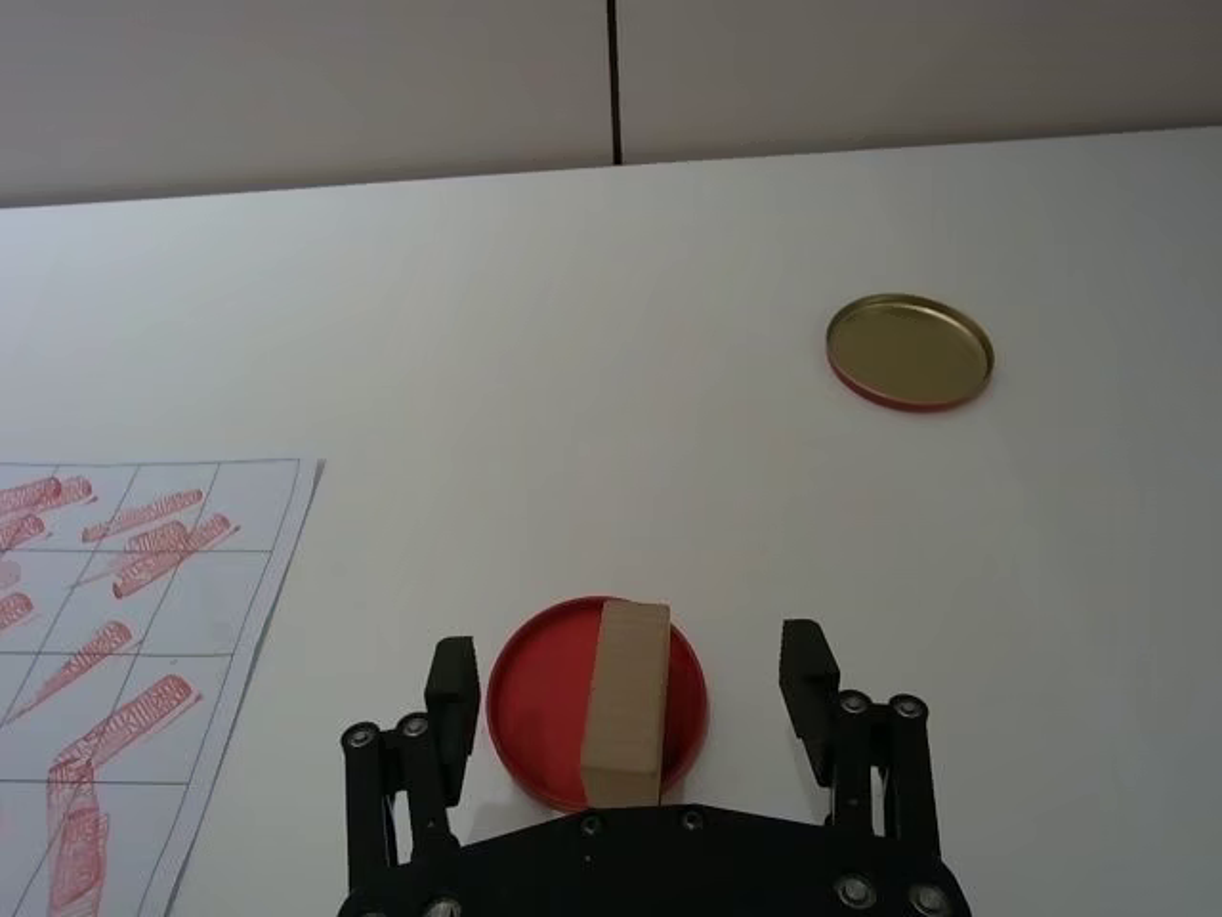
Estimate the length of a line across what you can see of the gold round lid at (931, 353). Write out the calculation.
True size ≈ 7.2 cm
Edges: (825, 353), (993, 353)
Size in the image = 993 - 825 = 168 px
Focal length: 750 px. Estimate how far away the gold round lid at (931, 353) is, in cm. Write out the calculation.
Depth = focal length * true size / size in the image = 750 * 7.2 / 168 = 32.1 cm
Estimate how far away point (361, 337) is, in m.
0.337
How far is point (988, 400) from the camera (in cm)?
31.0
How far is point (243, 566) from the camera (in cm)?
27.3
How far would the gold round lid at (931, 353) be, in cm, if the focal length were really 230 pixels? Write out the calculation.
Depth = focal length * true size / size in the image = 230 * 7.2 / 168 = 9.9 cm
